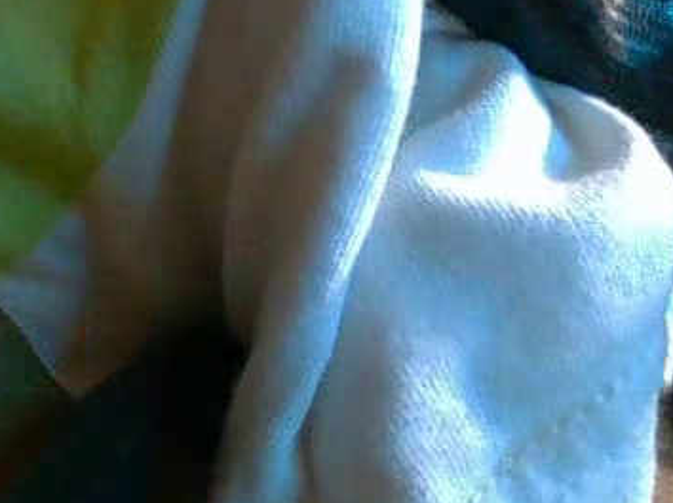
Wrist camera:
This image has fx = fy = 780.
Query: What is the distance between the camera and pixel (586,464) (millimetres)?
Result: approximately 68 mm
Query: Is the camera closer to pixel (35,88) than to pixel (386,365)?
Result: no
Query: Depth estimate for pixel (628,329), please. Report lengths in millimetres.
Result: approximately 69 mm
Query: Distance of pixel (270,109) from camera < 100 mm?
Result: yes
Query: quick q: pixel (554,338) under 100 mm from the cam?
Result: yes
Query: Has pixel (489,160) got more than 110 mm of space between it and the camera?
Result: no
